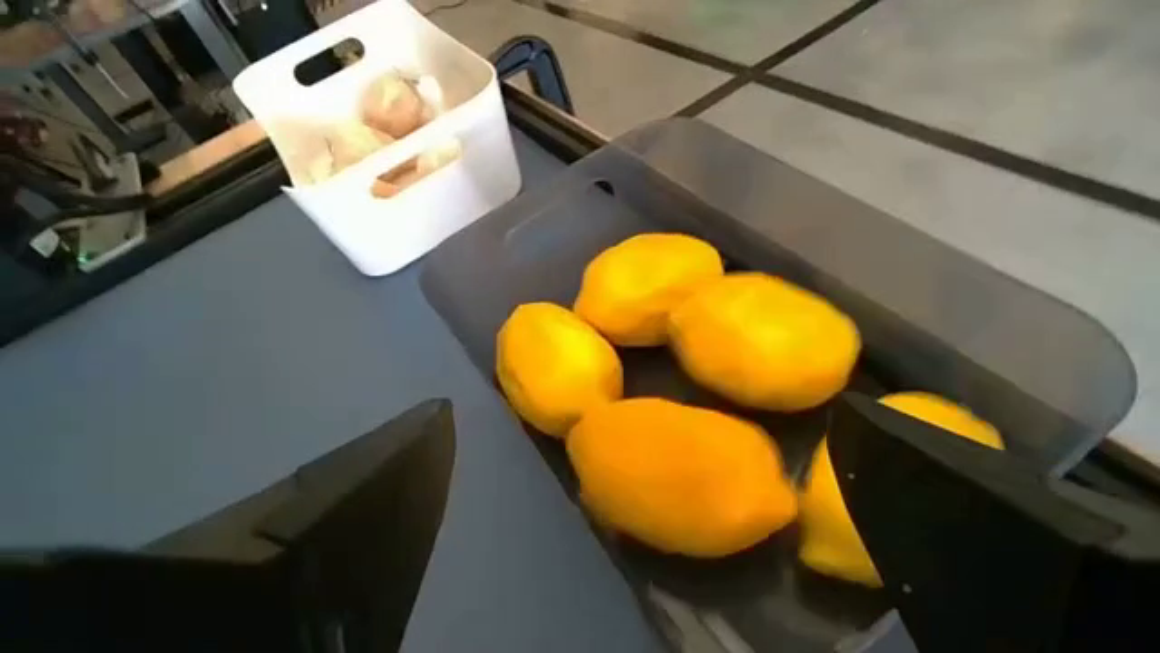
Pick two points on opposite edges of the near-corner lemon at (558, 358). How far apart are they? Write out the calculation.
Physical span ≈ 4.5 cm
Edge pixels: (506, 393), (597, 333)
Apparent span = √((597 - 506)² + (393 - 333)²) = 109 px
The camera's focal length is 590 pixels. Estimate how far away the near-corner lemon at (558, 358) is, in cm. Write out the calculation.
Depth = focal length · physical span / apparent span = 590 · 4.5 / 109 = 24.4 cm
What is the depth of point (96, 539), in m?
0.305
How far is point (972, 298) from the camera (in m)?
0.181
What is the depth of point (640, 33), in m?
2.520
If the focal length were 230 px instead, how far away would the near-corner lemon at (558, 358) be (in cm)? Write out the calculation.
Depth = focal length · physical span / apparent span = 230 · 4.5 / 109 = 9.5 cm
